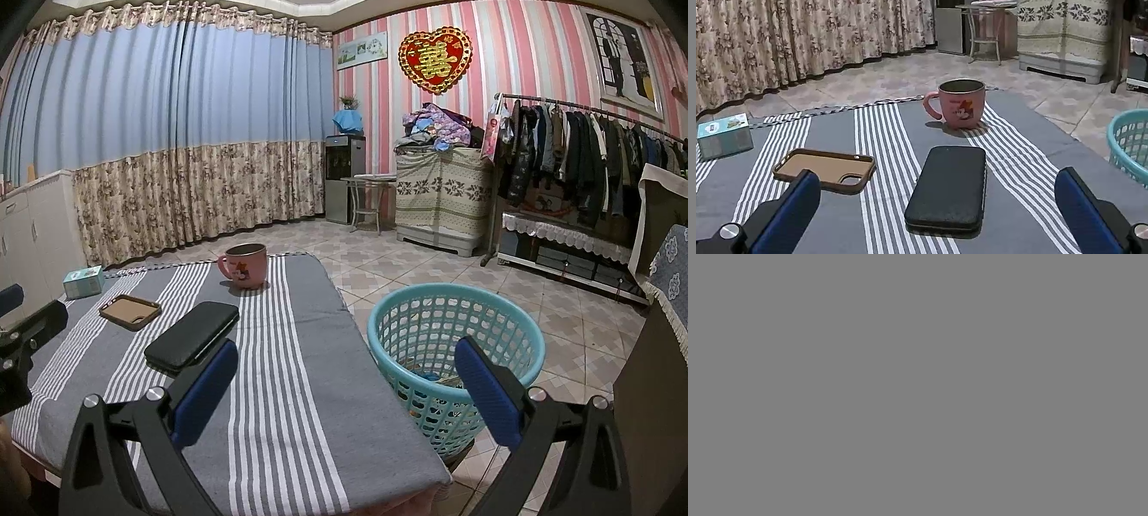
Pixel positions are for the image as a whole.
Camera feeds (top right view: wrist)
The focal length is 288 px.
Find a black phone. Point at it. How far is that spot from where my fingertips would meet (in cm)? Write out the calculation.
Where the fingertips would meet: pixel (935, 167), depth ≈ 13.1 cm
Black phone: pixel (947, 191), depth ≈ 31.6 cm
Forward = object depth - fingertip depth = 31.6 - 13.1 = 18.5 cm
Right of the fingertips ≈ 1.4 cm
Down from the fingertips ≈ 7.9 cm
Distance = √(forward² + right² + down²) = √(18.5² + 1.4² + 7.9²) = 20.2 cm
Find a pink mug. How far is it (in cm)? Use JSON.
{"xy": [959, 104], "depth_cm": 46.3}
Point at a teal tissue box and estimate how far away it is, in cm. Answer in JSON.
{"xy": [725, 137], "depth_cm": 39.9}
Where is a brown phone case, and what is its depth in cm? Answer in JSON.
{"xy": [825, 170], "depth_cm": 38.2}
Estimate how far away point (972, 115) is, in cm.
47.0
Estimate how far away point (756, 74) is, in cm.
204.6
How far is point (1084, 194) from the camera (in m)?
0.083
